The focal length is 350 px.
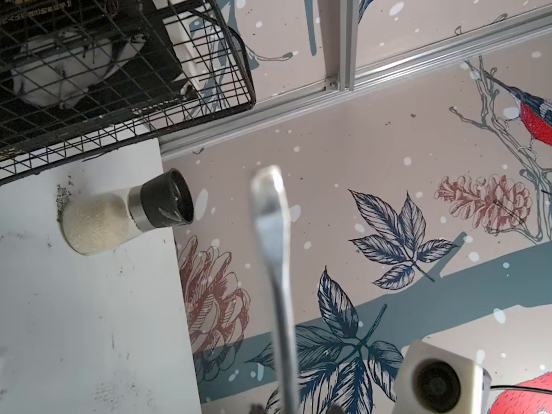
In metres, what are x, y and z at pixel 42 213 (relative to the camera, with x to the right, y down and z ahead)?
(-0.239, 0.007, 0.380)

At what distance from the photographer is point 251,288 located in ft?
2.337

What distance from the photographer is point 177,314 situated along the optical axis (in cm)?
61.1

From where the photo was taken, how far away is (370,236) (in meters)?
0.688

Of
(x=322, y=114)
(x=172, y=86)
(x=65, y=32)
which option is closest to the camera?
(x=172, y=86)

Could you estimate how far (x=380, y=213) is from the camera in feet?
2.283

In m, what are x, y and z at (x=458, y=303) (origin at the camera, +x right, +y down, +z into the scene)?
(0.335, 0.164, 0.626)

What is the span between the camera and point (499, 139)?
0.687m

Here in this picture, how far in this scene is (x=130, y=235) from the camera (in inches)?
16.27

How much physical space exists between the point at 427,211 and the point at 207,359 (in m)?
0.507

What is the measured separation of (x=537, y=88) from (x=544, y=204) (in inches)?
9.11

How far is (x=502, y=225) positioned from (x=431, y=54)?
14.25 inches

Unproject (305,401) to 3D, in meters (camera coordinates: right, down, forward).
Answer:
(0.056, 0.334, 0.642)

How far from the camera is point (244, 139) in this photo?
0.798 meters

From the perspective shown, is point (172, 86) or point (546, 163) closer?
point (172, 86)

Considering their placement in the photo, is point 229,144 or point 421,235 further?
point 229,144

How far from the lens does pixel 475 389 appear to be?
0.151m

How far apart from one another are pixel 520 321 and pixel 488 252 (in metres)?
0.121

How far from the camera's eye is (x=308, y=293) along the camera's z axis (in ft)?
2.251

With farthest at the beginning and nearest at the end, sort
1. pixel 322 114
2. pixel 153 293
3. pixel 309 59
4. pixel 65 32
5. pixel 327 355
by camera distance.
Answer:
pixel 322 114
pixel 309 59
pixel 327 355
pixel 153 293
pixel 65 32

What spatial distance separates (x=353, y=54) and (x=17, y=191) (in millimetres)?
555

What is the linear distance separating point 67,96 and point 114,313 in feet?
0.907

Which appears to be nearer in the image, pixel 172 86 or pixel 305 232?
pixel 172 86
